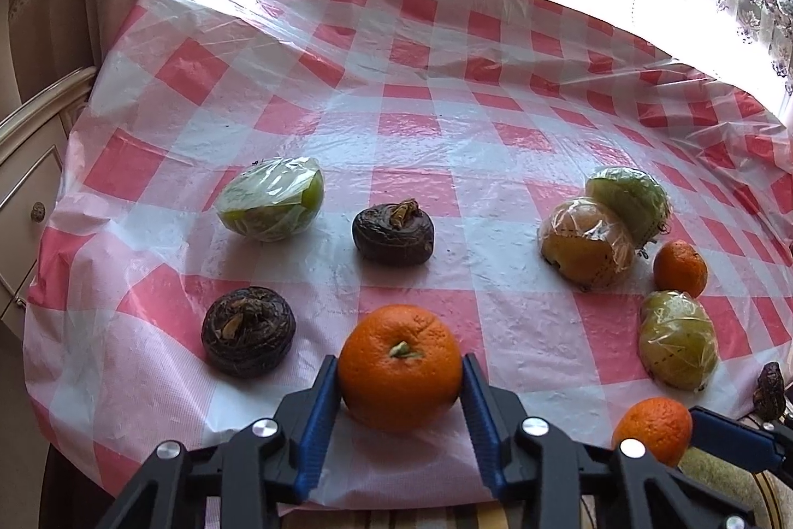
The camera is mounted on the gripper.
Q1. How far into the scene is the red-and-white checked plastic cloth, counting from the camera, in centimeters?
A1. 36

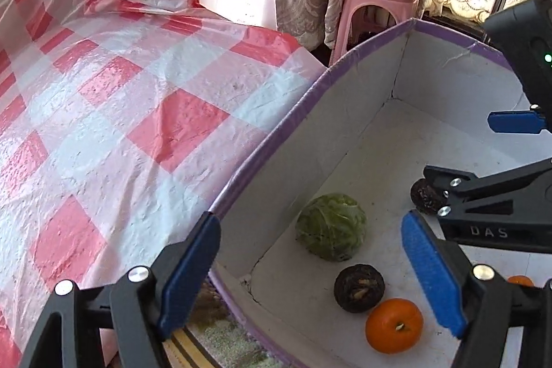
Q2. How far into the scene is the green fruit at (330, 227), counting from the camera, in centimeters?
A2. 22

